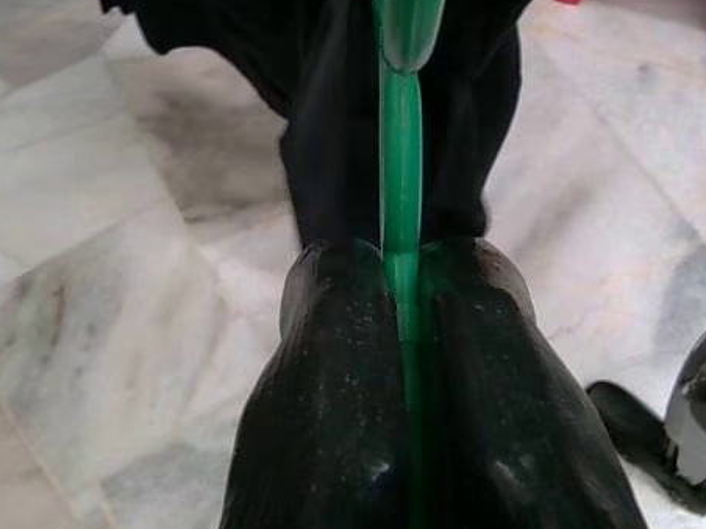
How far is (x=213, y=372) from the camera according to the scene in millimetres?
824

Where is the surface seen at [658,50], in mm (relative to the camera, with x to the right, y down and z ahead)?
(492, -344, 992)

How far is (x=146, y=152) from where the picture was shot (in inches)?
36.35

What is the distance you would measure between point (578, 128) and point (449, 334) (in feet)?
3.140

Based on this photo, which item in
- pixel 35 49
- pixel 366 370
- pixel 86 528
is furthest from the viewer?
pixel 35 49

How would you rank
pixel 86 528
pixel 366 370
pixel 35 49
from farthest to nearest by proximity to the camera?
pixel 35 49 > pixel 86 528 > pixel 366 370

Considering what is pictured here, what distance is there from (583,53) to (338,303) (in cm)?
104.2

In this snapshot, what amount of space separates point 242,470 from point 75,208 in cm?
92.8

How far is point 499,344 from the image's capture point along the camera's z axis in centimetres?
6.5

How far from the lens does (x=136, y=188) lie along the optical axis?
2.973 ft

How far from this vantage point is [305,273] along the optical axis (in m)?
0.088

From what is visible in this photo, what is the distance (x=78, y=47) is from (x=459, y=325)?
3.526ft

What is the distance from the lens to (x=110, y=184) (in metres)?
0.909

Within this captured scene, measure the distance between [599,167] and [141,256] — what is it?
26.32 inches

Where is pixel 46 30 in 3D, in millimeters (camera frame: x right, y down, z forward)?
(-494, -377, 991)

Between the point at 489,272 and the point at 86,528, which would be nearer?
the point at 489,272

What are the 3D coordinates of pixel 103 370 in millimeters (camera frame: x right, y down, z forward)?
(-324, 139, 829)

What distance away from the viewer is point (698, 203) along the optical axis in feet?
2.943

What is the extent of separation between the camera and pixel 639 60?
984 millimetres

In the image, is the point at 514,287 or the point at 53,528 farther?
the point at 53,528

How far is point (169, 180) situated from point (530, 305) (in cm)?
88.9

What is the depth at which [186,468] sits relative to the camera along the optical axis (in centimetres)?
78.6

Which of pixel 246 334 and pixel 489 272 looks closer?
pixel 489 272
